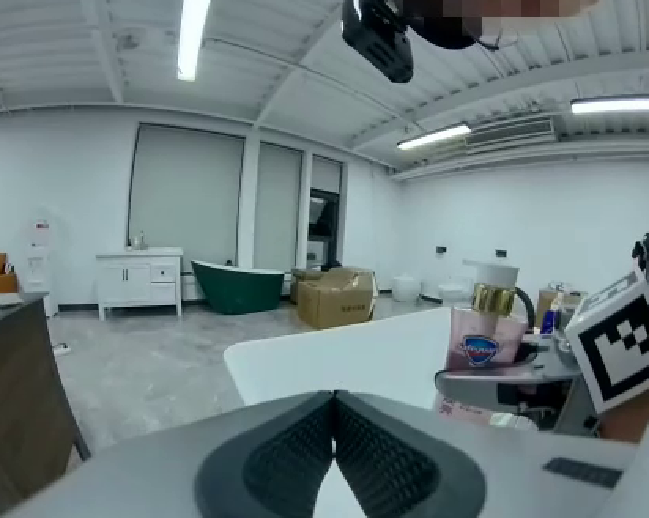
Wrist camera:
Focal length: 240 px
Between the spot at (x=279, y=109) and the spot at (x=430, y=249), the more distant from the lens is the spot at (x=430, y=249).
The camera is separated from the spot at (x=150, y=92) by 7.8 feet.
By my estimate, the spot at (x=203, y=227) is 10.8 feet from the camera.
The spot at (x=150, y=92) and the spot at (x=336, y=203) are 11.4 feet apart.
Checking the spot at (x=336, y=203) against the spot at (x=287, y=391), the one with less depth is the spot at (x=287, y=391).
The range from the camera to the spot at (x=356, y=178) is 14.6 feet.
The actual distance between the spot at (x=430, y=249) and the spot at (x=279, y=109) is close to 11.8 feet.
Between the spot at (x=356, y=178) and the spot at (x=287, y=391), the distance is 14.4 feet.
